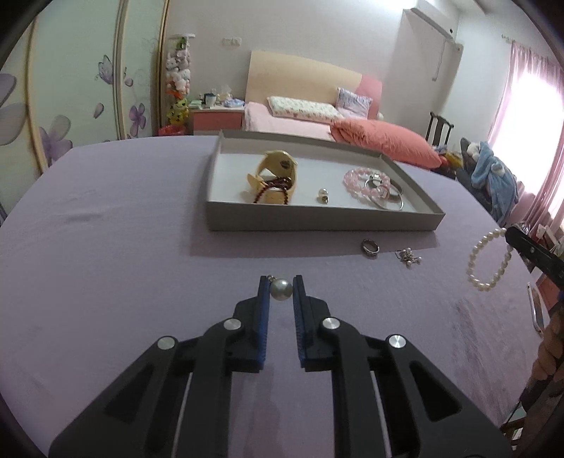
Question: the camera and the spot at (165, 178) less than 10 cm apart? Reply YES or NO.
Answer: NO

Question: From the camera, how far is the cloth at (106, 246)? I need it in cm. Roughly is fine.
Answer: Approximately 16 cm.

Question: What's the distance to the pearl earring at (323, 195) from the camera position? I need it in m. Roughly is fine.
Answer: Somewhere near 0.27 m.

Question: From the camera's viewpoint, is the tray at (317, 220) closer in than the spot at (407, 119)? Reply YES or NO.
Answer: YES

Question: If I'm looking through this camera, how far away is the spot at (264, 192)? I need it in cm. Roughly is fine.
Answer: It's 24 cm away.

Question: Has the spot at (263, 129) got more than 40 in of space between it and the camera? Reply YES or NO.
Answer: YES

